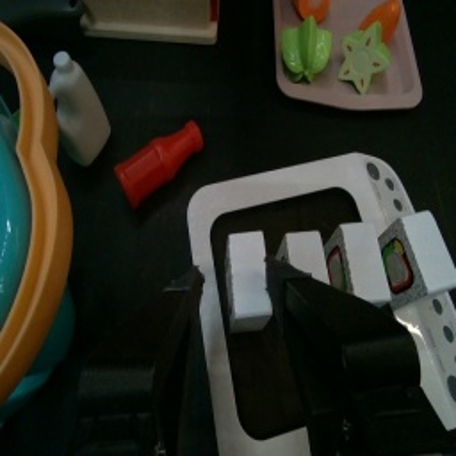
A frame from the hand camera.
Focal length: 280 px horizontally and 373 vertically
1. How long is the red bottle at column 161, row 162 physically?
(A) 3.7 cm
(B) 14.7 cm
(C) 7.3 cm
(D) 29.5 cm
(C)
